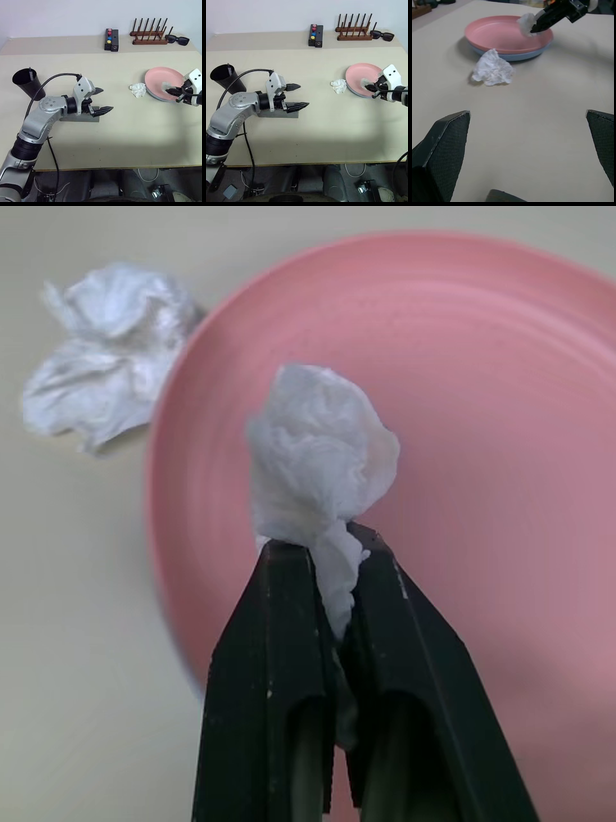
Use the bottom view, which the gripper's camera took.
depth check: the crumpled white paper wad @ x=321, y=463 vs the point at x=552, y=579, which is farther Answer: point at x=552, y=579
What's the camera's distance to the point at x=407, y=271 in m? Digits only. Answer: 0.195
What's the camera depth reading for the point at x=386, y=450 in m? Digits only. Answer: 0.095
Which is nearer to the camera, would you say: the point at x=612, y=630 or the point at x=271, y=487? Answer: point at x=271, y=487
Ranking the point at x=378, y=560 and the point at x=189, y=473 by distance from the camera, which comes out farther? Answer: point at x=189, y=473
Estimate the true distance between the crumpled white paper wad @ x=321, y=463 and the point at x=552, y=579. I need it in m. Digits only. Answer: 0.119
